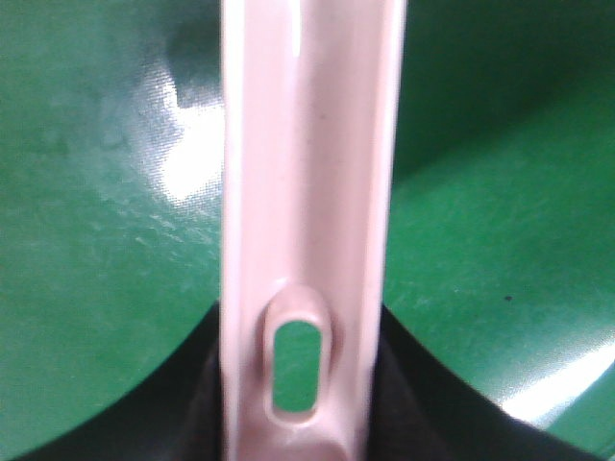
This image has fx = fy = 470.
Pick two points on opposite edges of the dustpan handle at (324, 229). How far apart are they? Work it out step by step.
Real size ≈ 3.3 cm
Edges: (223, 229), (385, 230)
Apparent size = √((385 - 223)² + (230 - 229)²) = 162 px
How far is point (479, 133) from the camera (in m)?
0.162
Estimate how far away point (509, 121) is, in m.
0.160
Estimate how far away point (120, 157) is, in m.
0.173
